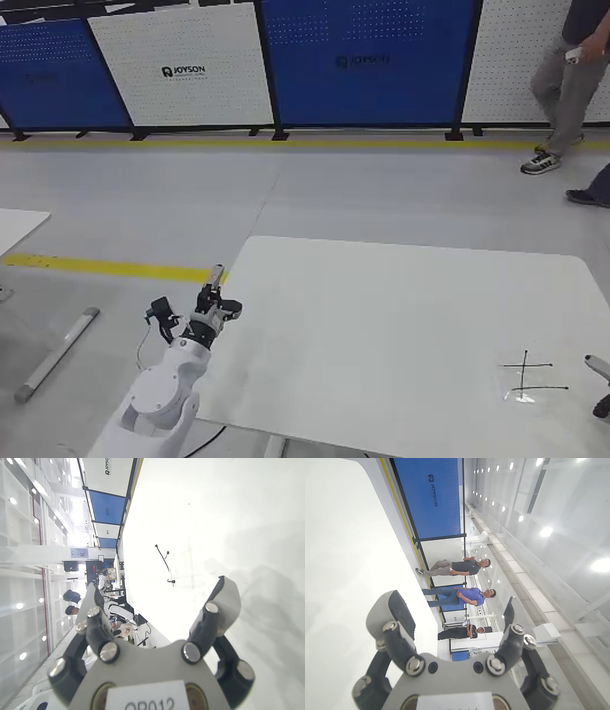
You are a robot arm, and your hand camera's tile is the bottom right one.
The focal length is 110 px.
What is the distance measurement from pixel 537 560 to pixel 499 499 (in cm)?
361.0

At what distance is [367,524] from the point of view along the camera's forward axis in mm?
253

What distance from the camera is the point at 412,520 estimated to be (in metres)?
1.891

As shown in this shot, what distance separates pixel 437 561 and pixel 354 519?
82.27 inches

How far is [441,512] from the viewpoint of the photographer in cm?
186.7

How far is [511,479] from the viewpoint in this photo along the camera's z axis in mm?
4117

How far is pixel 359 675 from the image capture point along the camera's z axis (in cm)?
20.5

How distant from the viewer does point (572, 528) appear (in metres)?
2.498

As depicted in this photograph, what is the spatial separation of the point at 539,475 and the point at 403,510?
417.0 cm

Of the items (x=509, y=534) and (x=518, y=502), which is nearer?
(x=518, y=502)

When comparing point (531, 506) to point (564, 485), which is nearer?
point (564, 485)

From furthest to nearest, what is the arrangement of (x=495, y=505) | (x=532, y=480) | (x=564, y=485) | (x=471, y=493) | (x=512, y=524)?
(x=471, y=493) → (x=495, y=505) → (x=512, y=524) → (x=532, y=480) → (x=564, y=485)

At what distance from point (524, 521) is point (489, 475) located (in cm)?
405.0

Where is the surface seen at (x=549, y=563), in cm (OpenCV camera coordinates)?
(284.7, -84.0, 326.3)

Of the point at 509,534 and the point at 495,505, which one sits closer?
the point at 509,534

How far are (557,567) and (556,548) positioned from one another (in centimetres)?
53.3

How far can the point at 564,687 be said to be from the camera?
256.8cm

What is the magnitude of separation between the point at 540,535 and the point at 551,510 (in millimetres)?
668

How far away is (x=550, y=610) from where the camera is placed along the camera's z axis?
3.187 meters

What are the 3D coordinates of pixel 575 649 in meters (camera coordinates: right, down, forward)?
(2.896, 1.413, 2.509)

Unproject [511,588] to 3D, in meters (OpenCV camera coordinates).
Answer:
(2.425, -0.116, 4.652)

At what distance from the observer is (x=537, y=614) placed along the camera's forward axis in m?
3.630

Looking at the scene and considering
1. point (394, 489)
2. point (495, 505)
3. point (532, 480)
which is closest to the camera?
point (394, 489)
